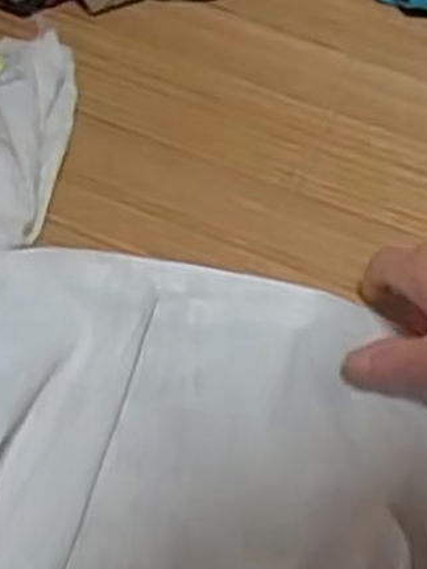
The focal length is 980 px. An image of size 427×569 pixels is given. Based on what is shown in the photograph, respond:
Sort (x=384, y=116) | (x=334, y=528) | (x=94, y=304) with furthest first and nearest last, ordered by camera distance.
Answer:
(x=384, y=116), (x=94, y=304), (x=334, y=528)

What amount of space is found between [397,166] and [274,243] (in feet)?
0.363

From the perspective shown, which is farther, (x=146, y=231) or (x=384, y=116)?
(x=384, y=116)

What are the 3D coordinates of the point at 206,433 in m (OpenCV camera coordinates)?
(-0.004, 0.078, 0.533)

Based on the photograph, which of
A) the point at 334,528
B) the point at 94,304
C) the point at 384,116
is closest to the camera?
the point at 334,528

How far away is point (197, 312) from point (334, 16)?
28.1cm

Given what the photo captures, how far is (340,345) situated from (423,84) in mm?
237

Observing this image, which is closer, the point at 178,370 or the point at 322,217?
the point at 178,370

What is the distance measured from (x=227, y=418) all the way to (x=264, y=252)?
112 mm

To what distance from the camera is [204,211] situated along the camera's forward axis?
0.613m

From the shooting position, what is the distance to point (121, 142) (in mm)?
644

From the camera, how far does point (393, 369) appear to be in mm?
517

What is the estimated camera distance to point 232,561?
48.5cm

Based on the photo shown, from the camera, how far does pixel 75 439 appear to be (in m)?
0.508

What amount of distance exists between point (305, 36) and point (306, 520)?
1.199ft

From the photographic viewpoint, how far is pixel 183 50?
2.266 ft

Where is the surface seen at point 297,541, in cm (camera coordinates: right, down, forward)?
(4.0, 12.2, 48.7)

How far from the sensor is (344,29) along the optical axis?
713mm

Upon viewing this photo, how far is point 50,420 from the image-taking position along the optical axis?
1.686 ft

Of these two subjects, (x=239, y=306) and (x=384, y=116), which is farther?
(x=384, y=116)

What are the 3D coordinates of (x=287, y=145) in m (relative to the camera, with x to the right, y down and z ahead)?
(0.050, -0.093, 0.651)

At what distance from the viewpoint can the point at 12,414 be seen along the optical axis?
0.515 metres

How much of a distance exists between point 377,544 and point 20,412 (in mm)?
188
